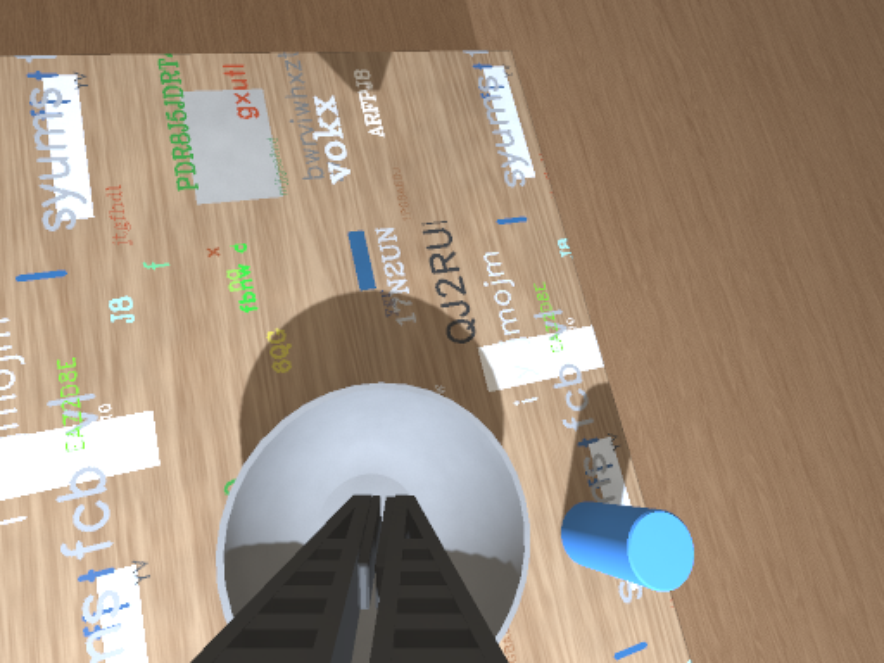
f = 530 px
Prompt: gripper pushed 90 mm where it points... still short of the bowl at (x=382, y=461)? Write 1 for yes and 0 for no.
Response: 1

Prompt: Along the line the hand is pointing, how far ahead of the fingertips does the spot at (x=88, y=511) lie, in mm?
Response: 136

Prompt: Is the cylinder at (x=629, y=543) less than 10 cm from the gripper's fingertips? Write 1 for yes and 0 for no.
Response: 0

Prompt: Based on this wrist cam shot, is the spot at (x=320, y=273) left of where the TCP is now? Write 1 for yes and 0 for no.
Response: 1

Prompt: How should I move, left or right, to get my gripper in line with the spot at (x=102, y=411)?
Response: left

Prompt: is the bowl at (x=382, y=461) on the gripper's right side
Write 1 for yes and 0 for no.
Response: 0

